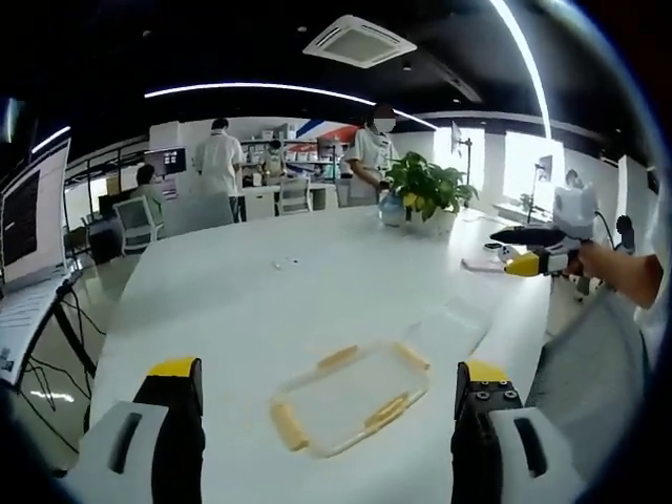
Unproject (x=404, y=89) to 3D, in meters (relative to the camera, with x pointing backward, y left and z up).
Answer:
(-3.910, -1.732, 4.033)

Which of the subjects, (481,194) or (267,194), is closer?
(267,194)

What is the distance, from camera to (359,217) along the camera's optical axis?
43.89 inches

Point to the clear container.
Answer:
[352,396]

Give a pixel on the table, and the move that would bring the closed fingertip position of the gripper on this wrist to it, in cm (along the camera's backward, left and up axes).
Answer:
(263, 305), offset (-27.6, 12.7, -3.5)

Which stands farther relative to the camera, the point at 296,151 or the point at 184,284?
the point at 296,151

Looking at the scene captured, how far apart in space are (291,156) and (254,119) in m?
1.608

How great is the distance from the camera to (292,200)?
10.379ft

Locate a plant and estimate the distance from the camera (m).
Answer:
(424, 189), 0.753 m

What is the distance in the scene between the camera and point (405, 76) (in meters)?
3.285

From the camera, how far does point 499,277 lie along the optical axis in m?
0.489

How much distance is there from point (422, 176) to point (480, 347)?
65.5 centimetres

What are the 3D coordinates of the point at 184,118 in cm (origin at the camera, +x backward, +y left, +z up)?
(-380.7, 372.6, 357.7)

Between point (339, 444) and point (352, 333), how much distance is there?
0.182 metres

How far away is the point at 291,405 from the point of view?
0.692 ft

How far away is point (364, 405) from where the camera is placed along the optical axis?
0.212 m

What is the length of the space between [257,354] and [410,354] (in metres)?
0.217

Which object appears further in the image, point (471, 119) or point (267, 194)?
point (471, 119)

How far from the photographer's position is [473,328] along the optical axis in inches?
12.62

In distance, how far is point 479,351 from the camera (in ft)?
0.884
